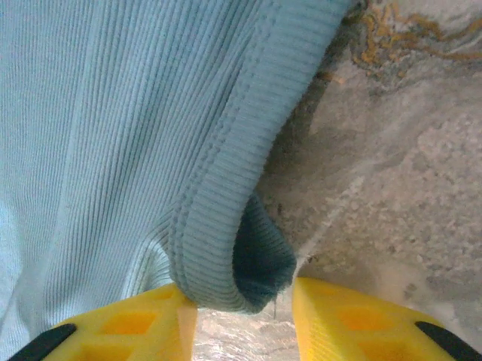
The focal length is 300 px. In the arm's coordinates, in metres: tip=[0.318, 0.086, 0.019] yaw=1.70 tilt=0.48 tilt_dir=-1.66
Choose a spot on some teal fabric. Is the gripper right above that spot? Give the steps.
Teal fabric: pixel (144, 108)
Where the gripper would land: (245, 292)
Gap right in the picture ≈ -0.035 m
Gap up in the picture ≈ 0.055 m
Picture right, in the arm's axes = (cos(yaw), sin(yaw)) = (cos(1.70), sin(1.70)) = (-0.129, 0.992)
Picture up, in the arm's axes = (-sin(yaw), cos(yaw)) = (-0.992, -0.129)
Move = gap right × picture right + gap up × picture up = -0.035 × (-0.129, 0.992) + 0.055 × (-0.992, -0.129) = (-0.050, -0.042) m
Target = tip + move = (0.318, 0.086) + (-0.050, -0.042) = (0.268, 0.044) m
Length of the move = √((-0.050)² + (-0.042)²) = 0.065 m
Lined up (within 0.02 m)? 0.065 ≥ 0.02, so no
